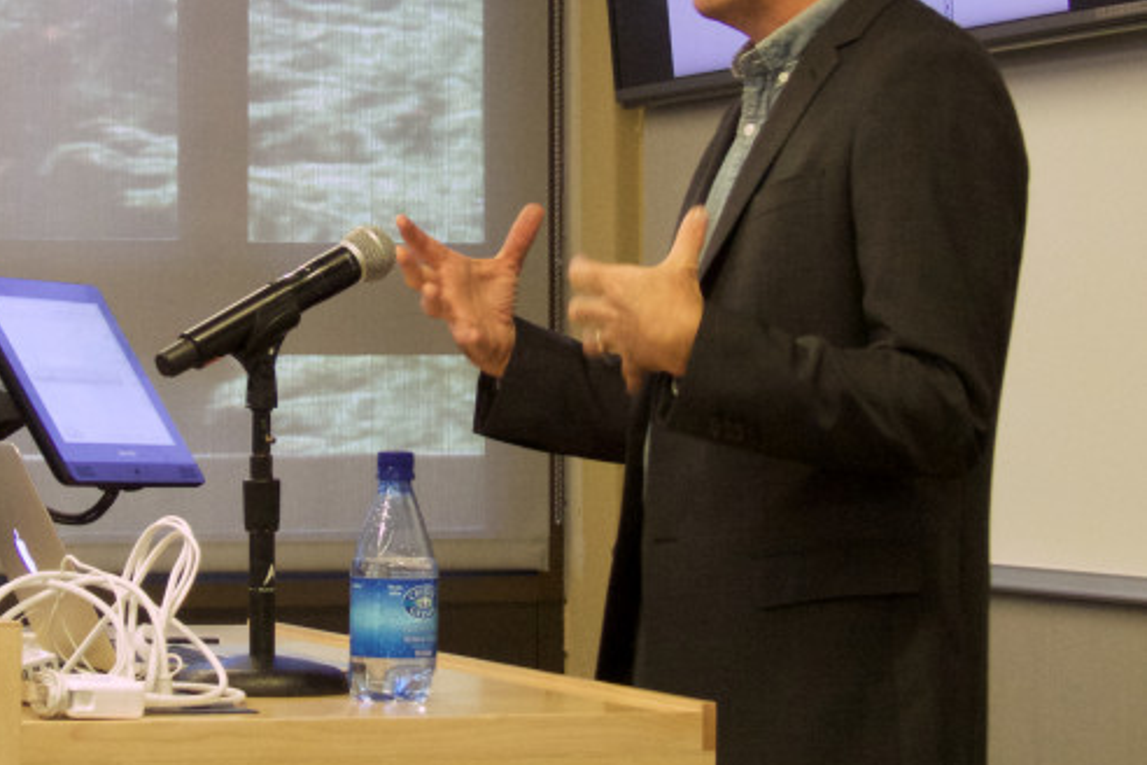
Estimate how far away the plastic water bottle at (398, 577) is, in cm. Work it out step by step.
Edges: (393, 451), (393, 704)
True size across the line of sight ≈ 20.1 cm
Size in pixels = 704 - 451 = 253 px
Focal length ≈ 4730 px
Distance from the camera = focal length * true size / size in pixels = 4730 * 20.1 / 253 = 375.8 cm
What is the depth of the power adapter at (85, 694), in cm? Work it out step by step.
Edges: (25, 692), (145, 697)
True size across the line of sight ≈ 9.2 cm
Size in pixels = sqrt((145 - 25)^2 + (697 - 692)^2) = 120 px
Distance from the camera = focal length * true size / size in pixels = 4730 * 9.2 / 120 = 362.6 cm
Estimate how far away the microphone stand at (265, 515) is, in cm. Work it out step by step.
Edges: (238, 355), (301, 696)
True size across the line of sight ≈ 27.9 cm
Size in pixels = sqrt((301 - 238)^2 + (696 - 355)^2) = 347 px
Distance from the camera = focal length * true size / size in pixels = 4730 * 27.9 / 347 = 380.3 cm
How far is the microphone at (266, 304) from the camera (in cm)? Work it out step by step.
Edges: (166, 378), (392, 240)
True size across the line of sight ≈ 21.2 cm
Size in pixels = sqrt((392 - 166)^2 + (378 - 240)^2) = 265 px
Distance from the camera = focal length * true size / size in pixels = 4730 * 21.2 / 265 = 378.4 cm
